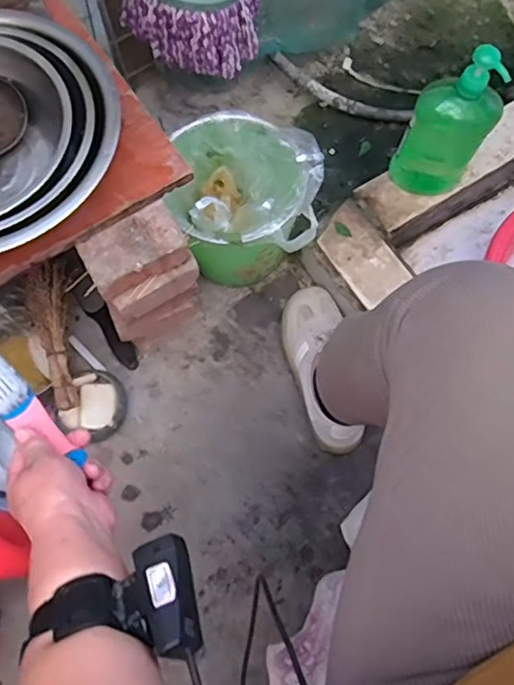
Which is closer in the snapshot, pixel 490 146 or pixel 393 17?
pixel 490 146

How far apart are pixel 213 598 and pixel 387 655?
47.0 centimetres

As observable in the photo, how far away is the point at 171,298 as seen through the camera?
2.424 ft

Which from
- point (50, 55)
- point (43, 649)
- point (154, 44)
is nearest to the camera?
point (43, 649)

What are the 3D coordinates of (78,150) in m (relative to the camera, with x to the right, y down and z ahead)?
(-0.181, -0.197, 0.575)

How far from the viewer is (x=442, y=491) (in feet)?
1.309

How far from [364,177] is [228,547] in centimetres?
65.7

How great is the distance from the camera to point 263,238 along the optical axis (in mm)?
759

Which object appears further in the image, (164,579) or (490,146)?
(490,146)

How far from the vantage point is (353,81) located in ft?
3.637

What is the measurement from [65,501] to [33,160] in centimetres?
39.7

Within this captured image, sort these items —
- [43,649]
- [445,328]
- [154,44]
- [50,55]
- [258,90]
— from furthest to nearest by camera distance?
[258,90]
[154,44]
[50,55]
[445,328]
[43,649]

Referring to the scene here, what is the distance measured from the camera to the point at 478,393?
0.425 m

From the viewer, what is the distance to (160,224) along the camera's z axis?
2.147 ft

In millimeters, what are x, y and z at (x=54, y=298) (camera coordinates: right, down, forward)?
(-285, -65, 817)

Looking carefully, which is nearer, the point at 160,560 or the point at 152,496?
the point at 160,560

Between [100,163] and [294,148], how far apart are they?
0.302 meters

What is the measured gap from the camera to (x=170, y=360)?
35.68 inches

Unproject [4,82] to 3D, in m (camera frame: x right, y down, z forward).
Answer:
(-0.279, -0.289, 0.621)

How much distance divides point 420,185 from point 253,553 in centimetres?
60.8

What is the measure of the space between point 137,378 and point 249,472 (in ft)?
0.721

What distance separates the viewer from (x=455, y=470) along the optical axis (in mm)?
404

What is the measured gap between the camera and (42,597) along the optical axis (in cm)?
39.3
